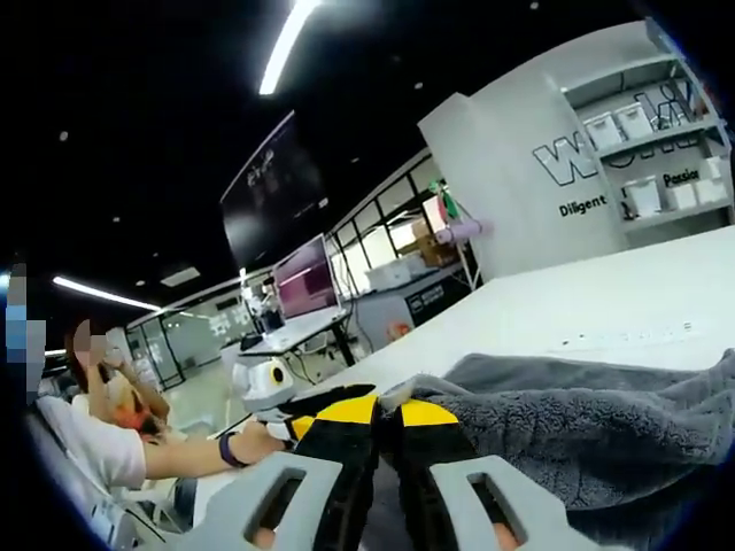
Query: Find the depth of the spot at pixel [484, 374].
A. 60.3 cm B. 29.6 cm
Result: B
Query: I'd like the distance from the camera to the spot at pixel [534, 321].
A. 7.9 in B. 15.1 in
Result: B
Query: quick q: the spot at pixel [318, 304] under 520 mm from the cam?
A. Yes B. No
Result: B
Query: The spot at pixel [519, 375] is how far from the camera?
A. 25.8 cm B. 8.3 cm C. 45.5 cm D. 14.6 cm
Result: A
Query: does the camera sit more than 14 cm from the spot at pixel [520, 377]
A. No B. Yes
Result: B
